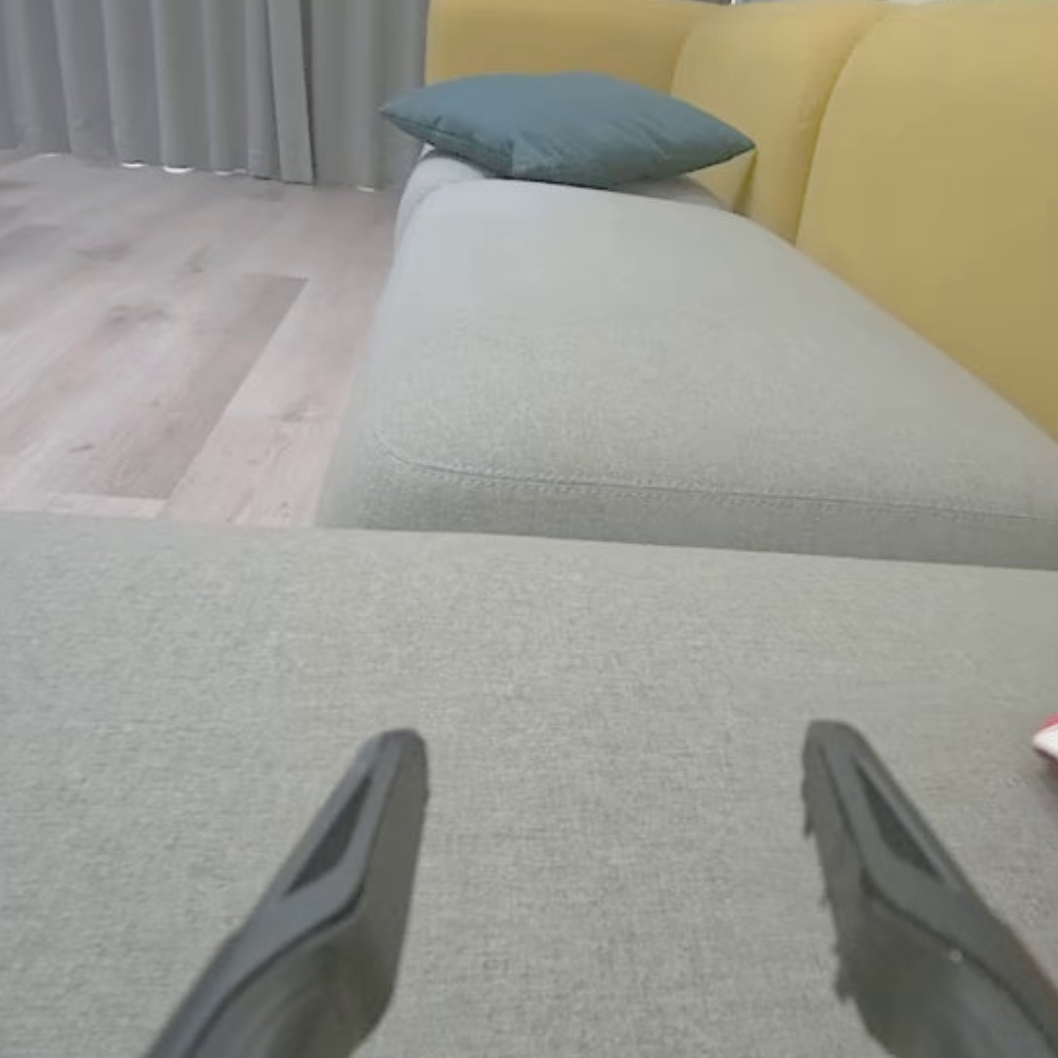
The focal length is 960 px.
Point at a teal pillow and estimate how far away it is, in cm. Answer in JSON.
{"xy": [585, 130], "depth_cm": 149.9}
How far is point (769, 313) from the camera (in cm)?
85.8
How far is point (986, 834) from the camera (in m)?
0.27
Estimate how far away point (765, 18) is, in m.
1.78
